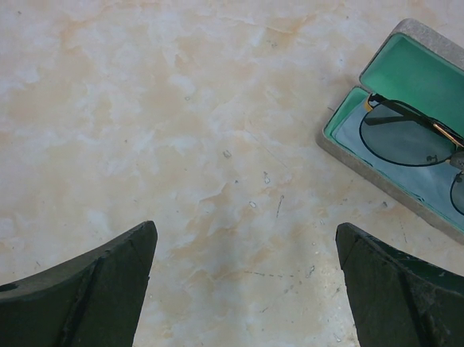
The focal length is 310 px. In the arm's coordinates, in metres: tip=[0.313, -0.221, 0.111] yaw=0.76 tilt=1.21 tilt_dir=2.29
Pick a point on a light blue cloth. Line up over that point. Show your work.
Light blue cloth: pixel (426, 183)
Where the gripper would land: (234, 256)
Gap right in the image ≈ 0.162 m
Gap up in the image ≈ 0.064 m
Image right, in the arm's axes = (cos(yaw), sin(yaw)) = (cos(0.76), sin(0.76)) = (0.725, 0.689)
Image up, in the arm's axes = (-sin(yaw), cos(yaw)) = (-0.689, 0.725)
Move = gap right · image right + gap up · image up = 0.162 · (0.725, 0.689) + 0.064 · (-0.689, 0.725) = (0.073, 0.158) m
Goal = tip + move = (0.313, -0.221) + (0.073, 0.158) = (0.386, -0.063) m
Length of the move = √(0.073² + 0.158²) = 0.174 m
Lined up to begin with (within 0.02 m)? 0.174 ≥ 0.02, so no
